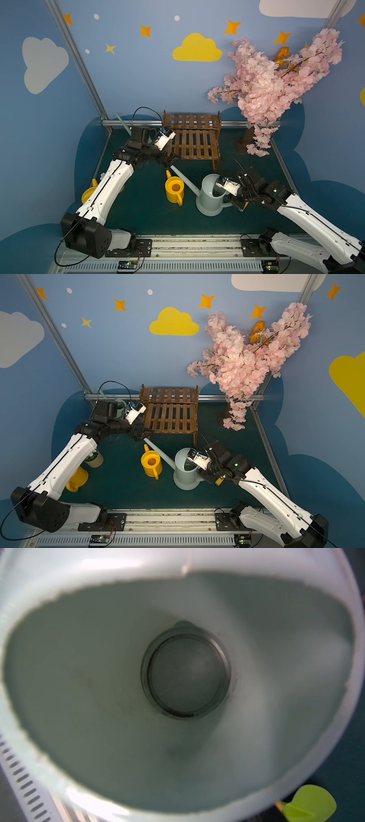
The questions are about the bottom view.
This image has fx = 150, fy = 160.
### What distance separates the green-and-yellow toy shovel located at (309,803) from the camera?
It's roughly 22.9 cm from the lens.

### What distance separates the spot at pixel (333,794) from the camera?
It's roughly 23.9 cm from the lens.

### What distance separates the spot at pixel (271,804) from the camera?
It's roughly 5.1 cm from the lens.

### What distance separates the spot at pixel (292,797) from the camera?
It's roughly 23.5 cm from the lens.

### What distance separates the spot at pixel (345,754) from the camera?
It's roughly 23.9 cm from the lens.

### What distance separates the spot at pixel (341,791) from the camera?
It's roughly 23.9 cm from the lens.

